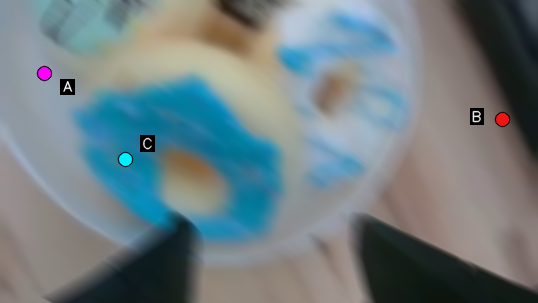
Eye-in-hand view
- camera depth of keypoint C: 12.4 centimeters
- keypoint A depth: 15.4 centimeters
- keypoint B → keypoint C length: 21.3 centimeters
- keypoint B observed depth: 23.0 centimeters
